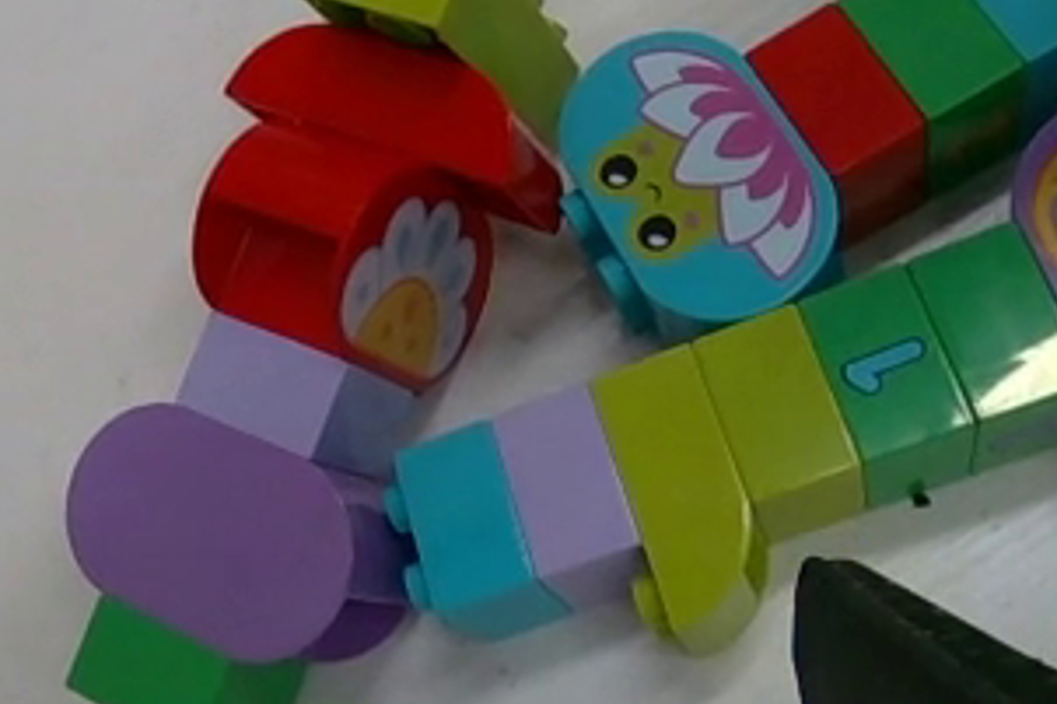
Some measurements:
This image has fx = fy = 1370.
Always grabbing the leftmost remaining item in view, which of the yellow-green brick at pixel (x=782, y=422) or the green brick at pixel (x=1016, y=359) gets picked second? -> the green brick
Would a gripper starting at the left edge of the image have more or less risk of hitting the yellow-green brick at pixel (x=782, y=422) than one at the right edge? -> less
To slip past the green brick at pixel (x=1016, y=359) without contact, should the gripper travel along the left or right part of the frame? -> left
